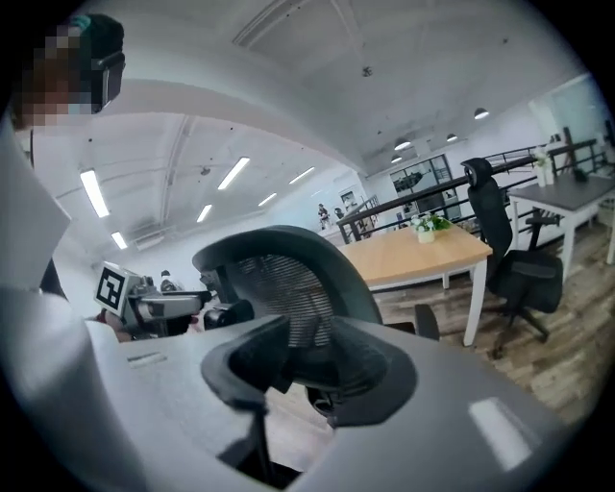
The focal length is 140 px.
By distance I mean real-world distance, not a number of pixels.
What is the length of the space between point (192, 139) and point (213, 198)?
3.22 metres

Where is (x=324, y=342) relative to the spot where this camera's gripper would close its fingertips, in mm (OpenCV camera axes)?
(27, 66, 51)

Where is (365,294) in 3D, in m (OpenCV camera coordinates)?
(0.067, 0.057, 0.156)

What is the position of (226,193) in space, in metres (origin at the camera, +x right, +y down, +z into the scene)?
(-3.237, -2.036, 5.158)

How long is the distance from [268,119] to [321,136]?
3.282 ft

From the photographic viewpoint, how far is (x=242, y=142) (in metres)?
3.06

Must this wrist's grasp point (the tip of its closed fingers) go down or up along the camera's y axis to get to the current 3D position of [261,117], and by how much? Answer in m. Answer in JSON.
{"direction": "up", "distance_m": 1.181}

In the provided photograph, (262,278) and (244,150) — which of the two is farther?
(244,150)

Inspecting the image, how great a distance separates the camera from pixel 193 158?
257.6 cm

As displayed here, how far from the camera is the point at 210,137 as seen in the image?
2.34 meters

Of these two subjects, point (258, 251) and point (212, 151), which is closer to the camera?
point (258, 251)

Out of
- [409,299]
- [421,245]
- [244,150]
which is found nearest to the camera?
[421,245]

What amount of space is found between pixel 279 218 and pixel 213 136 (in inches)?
186.04

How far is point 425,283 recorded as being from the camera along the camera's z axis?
55.49 inches

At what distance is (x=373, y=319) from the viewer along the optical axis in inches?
5.92

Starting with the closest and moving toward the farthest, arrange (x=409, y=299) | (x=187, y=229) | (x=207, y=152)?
(x=409, y=299)
(x=207, y=152)
(x=187, y=229)

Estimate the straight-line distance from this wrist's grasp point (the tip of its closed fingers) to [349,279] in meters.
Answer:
0.07

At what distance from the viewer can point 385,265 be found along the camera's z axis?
32.06 inches

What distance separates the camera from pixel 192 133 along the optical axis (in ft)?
6.27

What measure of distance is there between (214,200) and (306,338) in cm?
649.8

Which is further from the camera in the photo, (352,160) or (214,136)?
(352,160)

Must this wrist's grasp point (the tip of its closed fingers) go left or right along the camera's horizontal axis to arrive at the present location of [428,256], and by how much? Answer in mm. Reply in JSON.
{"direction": "right", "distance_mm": 682}

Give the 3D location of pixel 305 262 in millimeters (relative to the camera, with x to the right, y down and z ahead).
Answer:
(-3, 18, 146)

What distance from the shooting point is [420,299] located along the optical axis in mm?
1269

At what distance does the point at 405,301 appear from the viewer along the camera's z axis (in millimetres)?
1364

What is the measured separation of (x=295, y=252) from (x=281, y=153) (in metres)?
5.27

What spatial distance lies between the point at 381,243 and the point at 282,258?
1211mm
